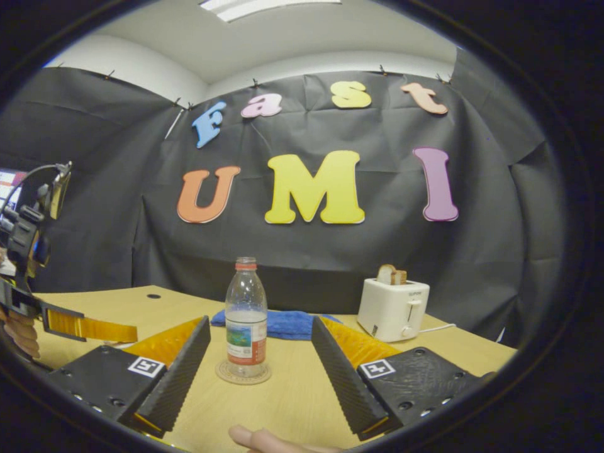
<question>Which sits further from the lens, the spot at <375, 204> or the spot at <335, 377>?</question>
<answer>The spot at <375, 204> is further.</answer>
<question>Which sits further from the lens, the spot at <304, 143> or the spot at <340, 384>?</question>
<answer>The spot at <304, 143> is further.</answer>
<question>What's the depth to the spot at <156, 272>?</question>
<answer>Looks like 83.5 centimeters.</answer>
